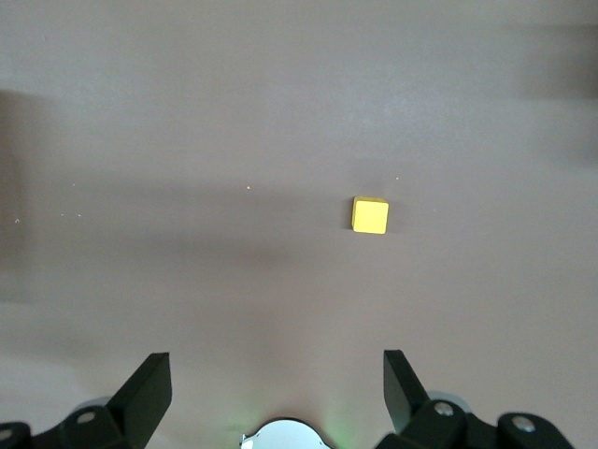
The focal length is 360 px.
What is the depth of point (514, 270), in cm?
60.8
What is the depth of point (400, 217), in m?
0.604
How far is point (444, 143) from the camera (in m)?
0.571
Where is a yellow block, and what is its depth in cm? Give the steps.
Pixel: (370, 210)
Opposite edges: (368, 232), (371, 197)
Size in pixels = √((371 - 368)² + (232 - 197)²) = 35 px
Real size ≈ 5.3 cm
Distance = focal length × real size / size in pixels = 360 × 5.3 / 35 = 54.5 cm
